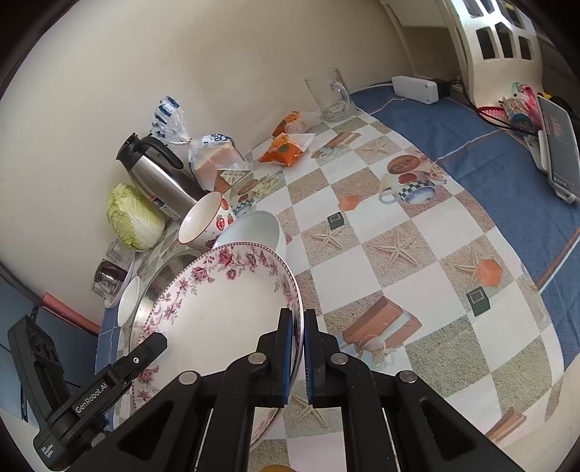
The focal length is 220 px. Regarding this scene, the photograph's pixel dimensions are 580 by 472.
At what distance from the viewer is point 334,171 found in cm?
33.5

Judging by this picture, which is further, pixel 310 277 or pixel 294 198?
pixel 294 198

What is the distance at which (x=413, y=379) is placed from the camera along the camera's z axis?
2.39 inches

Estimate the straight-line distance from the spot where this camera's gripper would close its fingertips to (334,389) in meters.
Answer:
0.07

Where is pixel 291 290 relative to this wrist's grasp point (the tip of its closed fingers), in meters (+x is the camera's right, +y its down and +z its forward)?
(-0.003, -0.016, 0.001)

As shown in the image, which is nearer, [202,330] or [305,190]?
[202,330]

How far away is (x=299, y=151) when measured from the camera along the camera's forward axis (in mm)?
389

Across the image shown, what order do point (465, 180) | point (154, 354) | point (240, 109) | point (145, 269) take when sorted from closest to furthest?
point (154, 354) < point (465, 180) < point (240, 109) < point (145, 269)

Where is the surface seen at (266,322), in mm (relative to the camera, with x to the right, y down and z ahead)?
(-19, 47, 151)

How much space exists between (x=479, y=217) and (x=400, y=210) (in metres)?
0.10

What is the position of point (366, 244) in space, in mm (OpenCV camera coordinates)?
(82, -12, 241)

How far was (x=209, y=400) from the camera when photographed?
0.06 m

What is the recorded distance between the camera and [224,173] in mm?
455

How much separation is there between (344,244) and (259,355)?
20.1 cm

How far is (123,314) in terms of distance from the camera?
0.38 metres

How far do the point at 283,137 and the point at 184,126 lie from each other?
22.5cm

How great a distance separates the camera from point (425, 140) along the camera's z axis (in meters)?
0.27

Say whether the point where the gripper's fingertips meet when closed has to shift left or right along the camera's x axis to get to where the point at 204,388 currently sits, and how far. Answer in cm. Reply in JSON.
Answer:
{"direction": "left", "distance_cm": 3.3}

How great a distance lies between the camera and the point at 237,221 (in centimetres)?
29.7

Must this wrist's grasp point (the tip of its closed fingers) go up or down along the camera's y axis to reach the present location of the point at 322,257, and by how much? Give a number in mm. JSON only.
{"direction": "up", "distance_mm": 34}

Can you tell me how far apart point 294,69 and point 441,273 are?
0.56 m

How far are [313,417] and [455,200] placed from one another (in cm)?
27.5

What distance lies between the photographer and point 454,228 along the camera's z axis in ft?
0.63

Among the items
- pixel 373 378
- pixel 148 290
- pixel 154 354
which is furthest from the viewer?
pixel 148 290

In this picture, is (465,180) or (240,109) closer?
(465,180)

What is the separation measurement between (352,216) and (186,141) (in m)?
0.39

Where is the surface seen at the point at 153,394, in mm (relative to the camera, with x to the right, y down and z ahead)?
(-125, 122, 139)
